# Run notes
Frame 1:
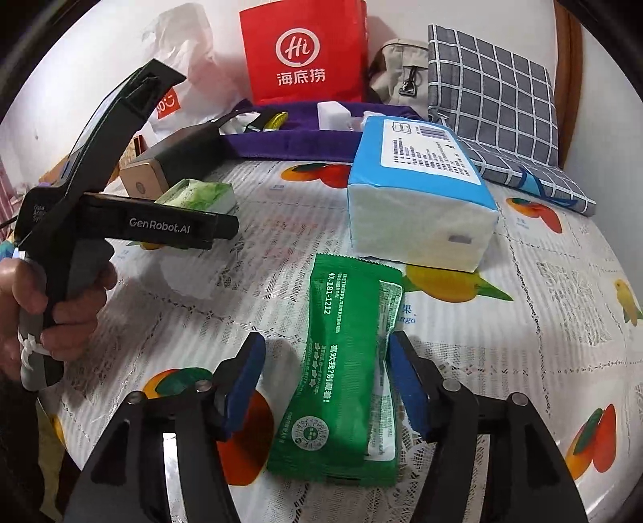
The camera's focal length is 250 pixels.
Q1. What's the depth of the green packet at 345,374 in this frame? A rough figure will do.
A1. Approximately 11 centimetres

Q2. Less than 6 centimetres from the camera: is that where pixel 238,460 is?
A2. No

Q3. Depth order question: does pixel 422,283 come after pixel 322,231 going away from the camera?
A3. No

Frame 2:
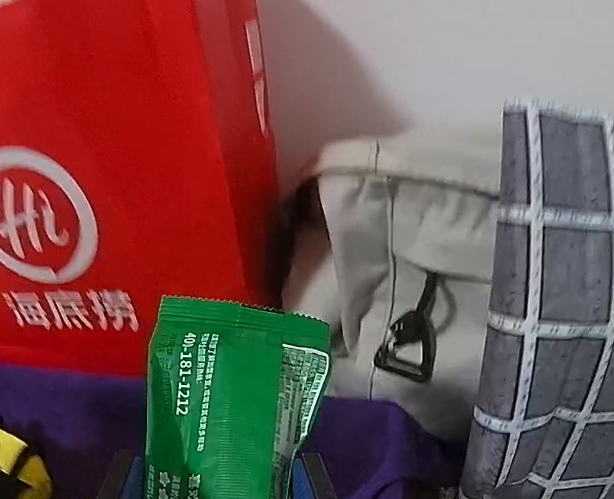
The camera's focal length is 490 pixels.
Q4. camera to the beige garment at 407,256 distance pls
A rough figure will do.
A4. Approximately 25 centimetres

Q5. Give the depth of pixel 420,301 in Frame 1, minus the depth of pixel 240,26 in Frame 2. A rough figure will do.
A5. -10 centimetres

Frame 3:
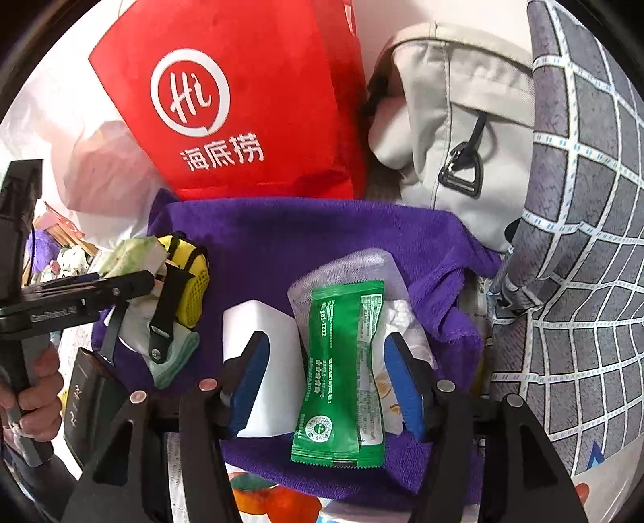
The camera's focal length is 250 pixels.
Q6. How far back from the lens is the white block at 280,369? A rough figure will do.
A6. Approximately 13 centimetres

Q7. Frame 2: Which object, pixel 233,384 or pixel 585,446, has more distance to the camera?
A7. Pixel 585,446

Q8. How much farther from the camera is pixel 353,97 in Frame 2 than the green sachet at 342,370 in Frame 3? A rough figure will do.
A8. 19 centimetres

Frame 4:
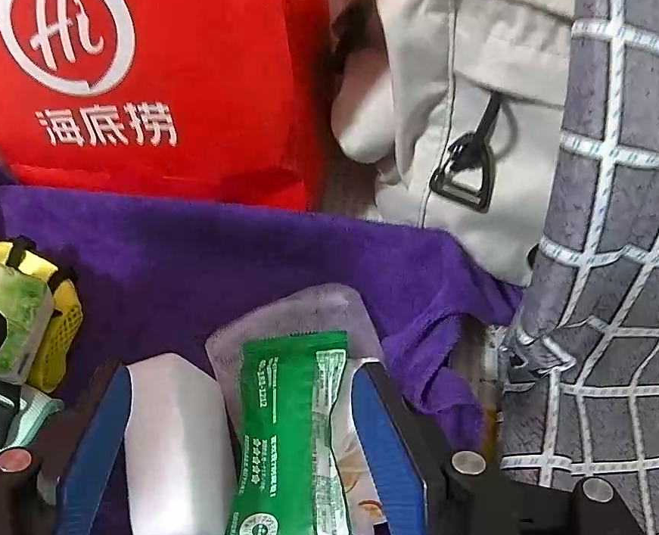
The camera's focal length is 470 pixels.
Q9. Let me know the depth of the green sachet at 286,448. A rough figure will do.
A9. Approximately 19 centimetres

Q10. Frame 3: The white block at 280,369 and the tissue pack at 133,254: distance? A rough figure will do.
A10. Approximately 16 centimetres

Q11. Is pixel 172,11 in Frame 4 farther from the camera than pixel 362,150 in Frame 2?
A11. No

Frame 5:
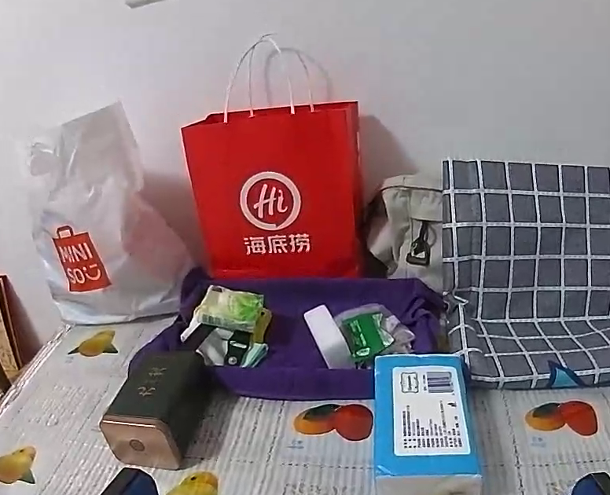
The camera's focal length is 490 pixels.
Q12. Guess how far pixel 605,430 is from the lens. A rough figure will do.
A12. Approximately 41 centimetres

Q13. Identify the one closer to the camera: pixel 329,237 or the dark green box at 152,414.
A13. The dark green box at 152,414

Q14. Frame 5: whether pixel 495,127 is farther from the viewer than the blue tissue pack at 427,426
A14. Yes

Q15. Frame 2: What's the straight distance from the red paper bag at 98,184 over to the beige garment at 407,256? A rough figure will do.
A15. Approximately 16 centimetres

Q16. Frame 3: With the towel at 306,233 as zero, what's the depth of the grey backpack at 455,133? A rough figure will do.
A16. Approximately -8 centimetres

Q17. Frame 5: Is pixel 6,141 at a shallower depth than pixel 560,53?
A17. No

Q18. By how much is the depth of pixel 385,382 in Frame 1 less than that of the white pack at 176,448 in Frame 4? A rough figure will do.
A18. 6 centimetres

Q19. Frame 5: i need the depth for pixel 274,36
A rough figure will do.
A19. Approximately 70 centimetres

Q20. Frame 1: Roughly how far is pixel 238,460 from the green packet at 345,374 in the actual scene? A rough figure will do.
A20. Approximately 7 centimetres

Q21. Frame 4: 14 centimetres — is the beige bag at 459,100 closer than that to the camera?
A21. No

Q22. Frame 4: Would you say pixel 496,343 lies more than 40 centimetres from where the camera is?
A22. No

